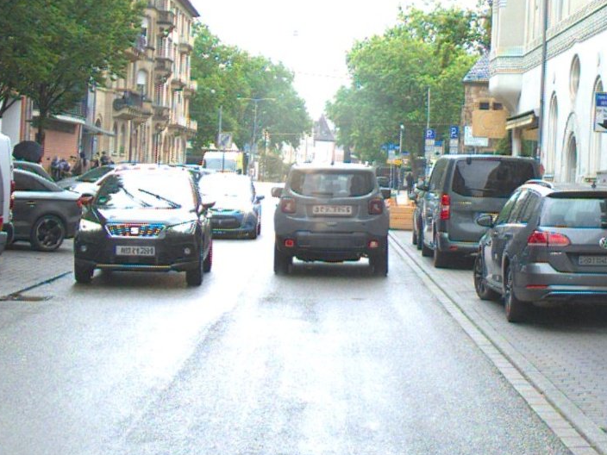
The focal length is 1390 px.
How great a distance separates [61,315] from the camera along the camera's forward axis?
1487 centimetres

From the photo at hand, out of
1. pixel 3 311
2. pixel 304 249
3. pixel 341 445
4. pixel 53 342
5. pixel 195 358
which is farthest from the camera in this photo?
pixel 304 249

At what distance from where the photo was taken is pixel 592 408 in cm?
939

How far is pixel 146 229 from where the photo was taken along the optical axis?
18.8 metres

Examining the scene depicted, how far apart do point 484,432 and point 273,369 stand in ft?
9.97

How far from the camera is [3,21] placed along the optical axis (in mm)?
35626

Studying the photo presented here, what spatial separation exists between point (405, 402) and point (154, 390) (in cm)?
180

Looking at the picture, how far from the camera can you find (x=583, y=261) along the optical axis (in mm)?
14095

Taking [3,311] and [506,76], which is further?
[506,76]

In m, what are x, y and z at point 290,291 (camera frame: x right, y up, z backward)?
(-0.16, -0.80, -18.33)

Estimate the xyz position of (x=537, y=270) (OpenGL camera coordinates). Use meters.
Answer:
(2.38, -0.42, -14.10)

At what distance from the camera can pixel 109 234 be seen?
61.3ft

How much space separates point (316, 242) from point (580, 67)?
14110 millimetres

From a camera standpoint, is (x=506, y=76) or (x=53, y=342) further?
(x=506, y=76)

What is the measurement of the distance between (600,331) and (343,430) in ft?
20.8

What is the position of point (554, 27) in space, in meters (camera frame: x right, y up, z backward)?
(6.71, 5.08, -36.65)

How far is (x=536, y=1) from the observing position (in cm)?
4080

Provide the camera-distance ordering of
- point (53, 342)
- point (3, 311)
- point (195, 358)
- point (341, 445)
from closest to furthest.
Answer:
point (341, 445) → point (195, 358) → point (53, 342) → point (3, 311)

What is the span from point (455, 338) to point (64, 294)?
5.99 meters

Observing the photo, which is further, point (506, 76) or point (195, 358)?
point (506, 76)

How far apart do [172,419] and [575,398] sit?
9.52 feet

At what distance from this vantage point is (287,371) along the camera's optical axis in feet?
35.5

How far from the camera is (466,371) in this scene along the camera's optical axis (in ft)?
37.3
